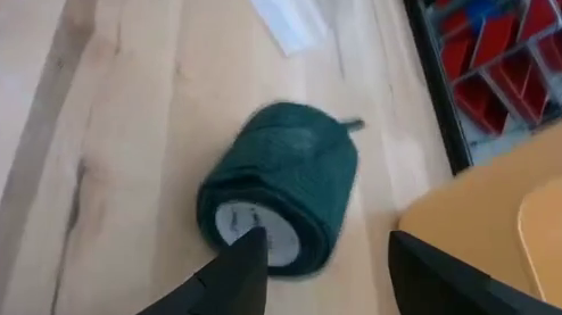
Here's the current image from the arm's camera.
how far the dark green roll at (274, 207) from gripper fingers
22 millimetres
